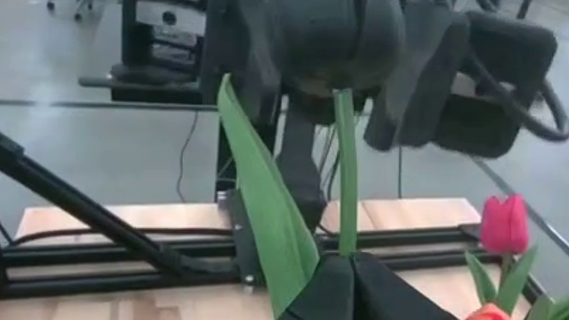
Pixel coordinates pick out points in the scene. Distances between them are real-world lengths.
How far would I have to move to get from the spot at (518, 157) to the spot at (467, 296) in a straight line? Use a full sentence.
In the real scene, the spot at (518, 157) and the spot at (467, 296) are separated by 8.5 feet, point to point.
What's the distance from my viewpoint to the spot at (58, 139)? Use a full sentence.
Relative to the camera, the spot at (58, 139) sits at a depth of 7.8 feet.
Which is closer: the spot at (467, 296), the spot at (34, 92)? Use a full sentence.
Between the spot at (34, 92) and the spot at (467, 296), the nearer to the camera turns out to be the spot at (467, 296).
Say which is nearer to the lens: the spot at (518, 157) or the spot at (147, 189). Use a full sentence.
Comparing how far the spot at (518, 157) and the spot at (147, 189) are from the camera, the nearer is the spot at (147, 189).
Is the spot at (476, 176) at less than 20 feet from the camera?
Yes
